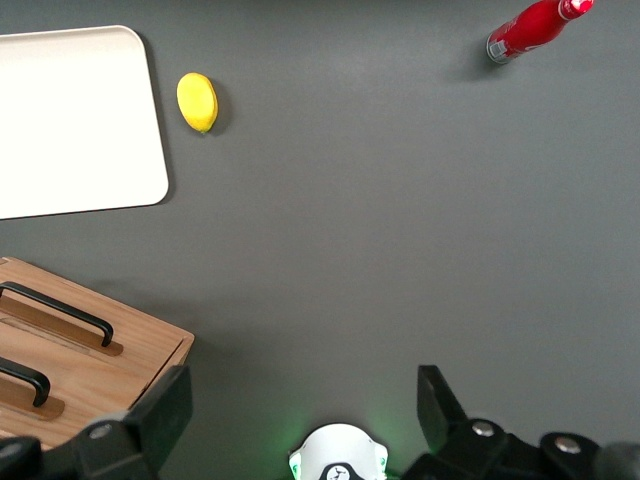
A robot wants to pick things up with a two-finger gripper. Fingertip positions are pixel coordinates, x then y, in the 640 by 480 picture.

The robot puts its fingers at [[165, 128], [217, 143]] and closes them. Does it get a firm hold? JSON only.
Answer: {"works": false, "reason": "misses"}

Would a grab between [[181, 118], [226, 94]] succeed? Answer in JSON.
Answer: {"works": true}

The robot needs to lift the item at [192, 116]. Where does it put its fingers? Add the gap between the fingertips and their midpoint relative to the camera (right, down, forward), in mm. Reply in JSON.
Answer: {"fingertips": [[173, 94], [228, 112]], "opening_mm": 88, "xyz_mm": [-192, -213, 596]}

